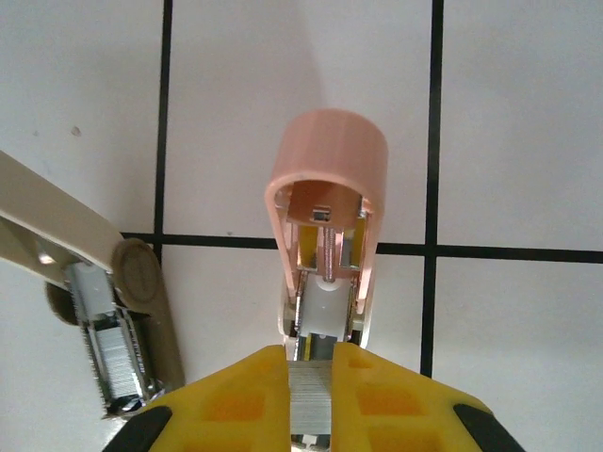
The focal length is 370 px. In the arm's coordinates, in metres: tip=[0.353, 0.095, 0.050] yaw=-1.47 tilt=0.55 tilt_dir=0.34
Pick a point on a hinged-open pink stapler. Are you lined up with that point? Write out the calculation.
Hinged-open pink stapler: pixel (329, 180)
Where the gripper would land: (317, 350)
Error right in the image ~ 0.009 m
Error up in the image ~ 0.040 m
Image right, in the arm's axes = (cos(yaw), sin(yaw)) = (cos(-1.47), sin(-1.47)) = (0.101, -0.995)
Image up, in the arm's axes = (-sin(yaw), cos(yaw)) = (0.995, 0.101)
Move = error right * image right + error up * image up = 0.009 * (0.101, -0.995) + 0.040 * (0.995, 0.101) = (0.041, -0.005) m
Target = tip + move = (0.353, 0.095) + (0.041, -0.005) = (0.394, 0.090) m
Distance to move = sqrt(0.041**2 + (-0.005)**2) = 0.041 m
Lined up (within 0.02 m)? 0.041 >= 0.02, so no
